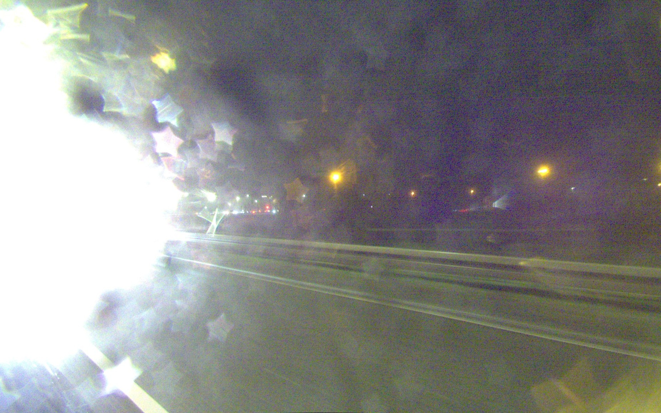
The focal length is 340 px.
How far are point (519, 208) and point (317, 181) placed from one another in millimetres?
5995

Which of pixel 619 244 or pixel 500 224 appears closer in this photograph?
pixel 619 244

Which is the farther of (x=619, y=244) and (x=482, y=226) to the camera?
(x=482, y=226)

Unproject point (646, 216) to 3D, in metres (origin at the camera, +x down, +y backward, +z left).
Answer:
(0.23, -6.85, -6.41)

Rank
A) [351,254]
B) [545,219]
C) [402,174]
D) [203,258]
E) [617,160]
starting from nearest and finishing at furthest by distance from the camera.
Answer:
[351,254]
[617,160]
[545,219]
[203,258]
[402,174]

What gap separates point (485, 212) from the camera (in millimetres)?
10329

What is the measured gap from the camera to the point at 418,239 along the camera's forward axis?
962 centimetres

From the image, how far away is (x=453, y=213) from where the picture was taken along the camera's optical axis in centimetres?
945

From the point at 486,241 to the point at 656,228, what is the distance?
3100mm

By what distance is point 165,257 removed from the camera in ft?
38.1

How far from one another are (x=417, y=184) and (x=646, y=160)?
5538 millimetres

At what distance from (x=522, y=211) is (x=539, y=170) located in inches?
44.4

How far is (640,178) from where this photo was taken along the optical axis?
6713 mm

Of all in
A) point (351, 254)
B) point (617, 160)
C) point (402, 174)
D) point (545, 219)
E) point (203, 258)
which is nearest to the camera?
point (351, 254)

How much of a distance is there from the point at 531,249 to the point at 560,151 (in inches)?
87.9

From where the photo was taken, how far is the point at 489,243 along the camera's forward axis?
27.9ft

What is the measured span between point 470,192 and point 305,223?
6.32 meters

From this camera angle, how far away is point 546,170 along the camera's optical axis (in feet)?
26.1

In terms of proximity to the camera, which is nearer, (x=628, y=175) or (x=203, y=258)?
(x=628, y=175)

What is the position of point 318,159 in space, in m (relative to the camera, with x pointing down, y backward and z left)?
(-1.48, -11.50, 0.21)

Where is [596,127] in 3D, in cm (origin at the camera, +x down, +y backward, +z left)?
(-158, -715, -565)

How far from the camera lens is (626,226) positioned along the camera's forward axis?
704 centimetres

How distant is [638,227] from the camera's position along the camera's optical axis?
6891 mm
